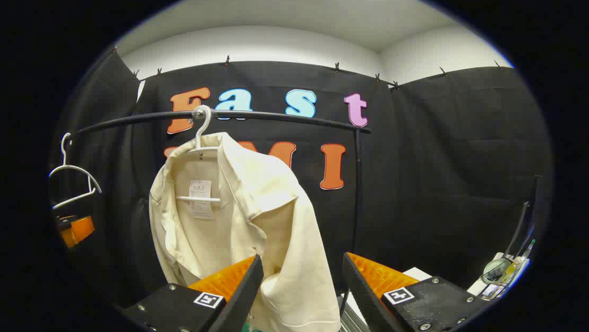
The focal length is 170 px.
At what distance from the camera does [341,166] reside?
107.1 cm

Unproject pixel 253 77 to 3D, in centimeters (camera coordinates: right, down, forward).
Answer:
(-27.8, -67.8, 97.8)

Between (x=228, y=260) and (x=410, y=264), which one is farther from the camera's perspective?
(x=410, y=264)

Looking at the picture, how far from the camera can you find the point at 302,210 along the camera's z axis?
21.3 cm

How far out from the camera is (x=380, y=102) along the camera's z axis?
46.10 inches

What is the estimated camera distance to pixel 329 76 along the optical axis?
1088mm

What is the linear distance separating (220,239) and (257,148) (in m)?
0.729

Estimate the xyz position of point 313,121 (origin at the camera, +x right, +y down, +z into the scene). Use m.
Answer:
(0.046, -0.125, 0.401)

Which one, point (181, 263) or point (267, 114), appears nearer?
point (181, 263)

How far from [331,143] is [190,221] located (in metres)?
0.941

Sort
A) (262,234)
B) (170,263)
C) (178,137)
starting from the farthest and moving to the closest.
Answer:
(178,137)
(170,263)
(262,234)

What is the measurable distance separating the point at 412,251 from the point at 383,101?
142.8 cm

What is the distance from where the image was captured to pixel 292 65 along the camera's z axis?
1.047 meters

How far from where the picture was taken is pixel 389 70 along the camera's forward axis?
4.116ft

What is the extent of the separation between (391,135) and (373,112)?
0.847 ft

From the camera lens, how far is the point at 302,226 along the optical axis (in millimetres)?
207

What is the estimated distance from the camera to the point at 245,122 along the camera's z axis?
37.65 inches

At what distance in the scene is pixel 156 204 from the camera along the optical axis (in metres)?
0.279

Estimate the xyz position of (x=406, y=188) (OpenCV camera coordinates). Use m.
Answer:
(0.877, 0.177, 1.107)

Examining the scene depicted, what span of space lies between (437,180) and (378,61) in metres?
1.447

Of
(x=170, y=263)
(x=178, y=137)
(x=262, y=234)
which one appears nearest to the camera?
(x=262, y=234)

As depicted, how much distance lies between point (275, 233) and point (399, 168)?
129.3 cm

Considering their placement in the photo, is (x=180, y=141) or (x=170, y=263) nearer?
(x=170, y=263)
